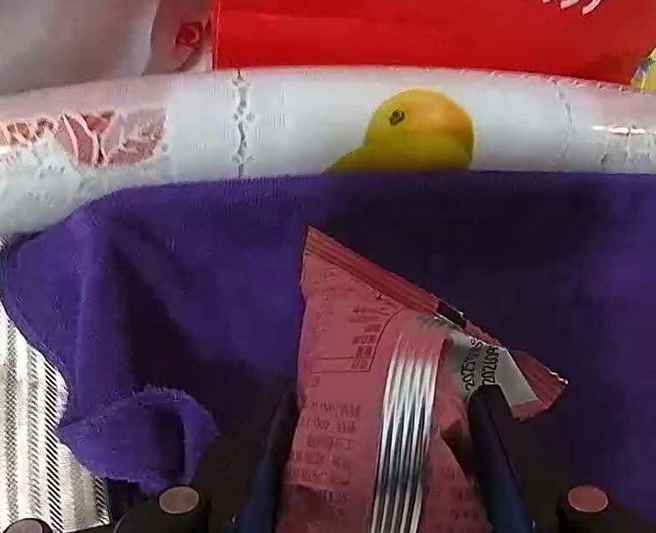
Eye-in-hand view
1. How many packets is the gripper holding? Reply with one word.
One
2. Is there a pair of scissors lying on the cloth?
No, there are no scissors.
3. Tell me whether the surface at (181, 111) is closer to the camera than the rumpled purple cloth @ (607, 269).
Yes
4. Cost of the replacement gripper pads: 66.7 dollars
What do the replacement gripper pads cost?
66.7 dollars
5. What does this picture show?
A gripper holds a small pinkish-red snack-style packet over a purple cloth, with a patterned white surface and something bright red behind it.
